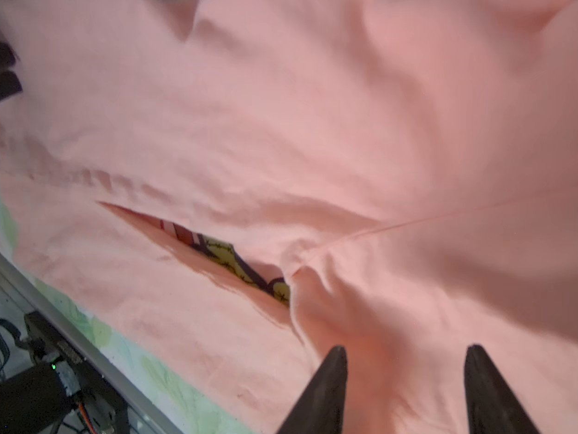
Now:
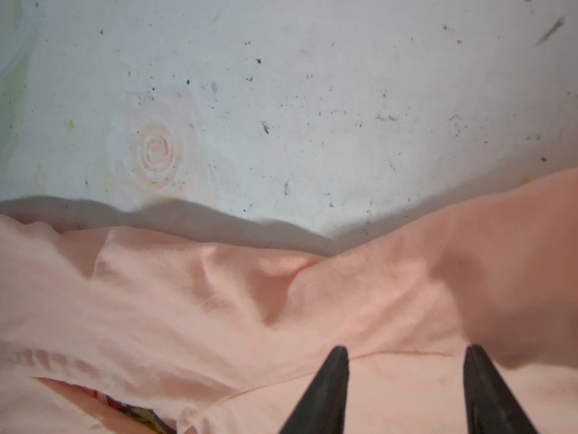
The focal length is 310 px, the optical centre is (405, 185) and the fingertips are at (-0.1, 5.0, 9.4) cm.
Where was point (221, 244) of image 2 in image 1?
out of view
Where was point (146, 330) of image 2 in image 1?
[247, 139]
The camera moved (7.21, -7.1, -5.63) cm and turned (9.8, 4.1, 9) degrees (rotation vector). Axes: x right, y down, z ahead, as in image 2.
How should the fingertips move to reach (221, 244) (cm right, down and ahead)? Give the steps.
Same point in image 1: out of view, so can't triangulate
Estimated depth ~ 16.7 cm
Right of the camera ~ -9.9 cm
Down from the camera ~ 2.9 cm
From the fingertips = (right, down, depth) - fingertips = (-9.9, 2.9, 16.7) - (-0.1, 5.0, 9.4) = (-9.8, -2.1, 7.3) cm
Between the fingers? no
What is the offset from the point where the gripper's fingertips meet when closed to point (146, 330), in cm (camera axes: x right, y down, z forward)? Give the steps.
Same point in image 1: (247, 139)
Lens distortion: small, but non-square pixels can throw off triangulation
Estimated depth ~ 19.5 cm
Right of the camera ~ -16.3 cm
Down from the camera ~ 8.4 cm
From the fingertips = (right, down, depth) - fingertips = (-16.3, 8.4, 19.5) - (-0.1, 5.0, 9.4) = (-16.2, 3.4, 10.1) cm
Between the fingers? no
